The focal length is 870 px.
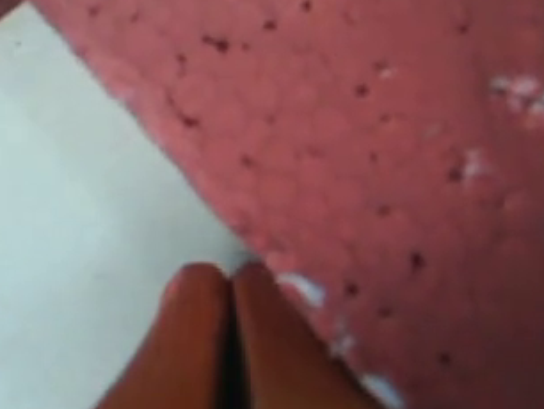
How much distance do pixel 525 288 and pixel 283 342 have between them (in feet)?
0.083

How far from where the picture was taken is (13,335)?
138mm

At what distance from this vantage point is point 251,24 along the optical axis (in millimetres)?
90

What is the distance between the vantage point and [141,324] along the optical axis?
5.38 inches

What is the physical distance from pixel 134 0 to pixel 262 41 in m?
0.014

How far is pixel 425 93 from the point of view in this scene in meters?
0.088

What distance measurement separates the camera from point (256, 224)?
0.286 ft

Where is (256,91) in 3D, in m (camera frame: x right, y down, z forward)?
(-0.002, -0.011, 0.089)

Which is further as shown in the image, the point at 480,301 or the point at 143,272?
the point at 143,272

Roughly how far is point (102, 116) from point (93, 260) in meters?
0.023

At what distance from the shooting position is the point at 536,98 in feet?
0.287

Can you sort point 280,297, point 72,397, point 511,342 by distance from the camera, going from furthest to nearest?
point 72,397 → point 280,297 → point 511,342

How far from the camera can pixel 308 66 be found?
8.9 centimetres

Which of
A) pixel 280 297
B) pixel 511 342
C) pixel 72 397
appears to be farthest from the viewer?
pixel 72 397

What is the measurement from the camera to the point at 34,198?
0.461ft

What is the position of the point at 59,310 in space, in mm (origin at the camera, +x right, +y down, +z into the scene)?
(-33, 16, 138)

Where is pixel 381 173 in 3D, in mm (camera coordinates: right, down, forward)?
(11, -3, 87)

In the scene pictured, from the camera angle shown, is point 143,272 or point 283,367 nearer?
point 283,367

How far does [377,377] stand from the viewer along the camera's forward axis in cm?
8.5

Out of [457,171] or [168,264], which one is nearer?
[457,171]

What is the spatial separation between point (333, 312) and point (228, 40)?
1.15 inches

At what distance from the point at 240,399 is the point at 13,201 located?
61 mm
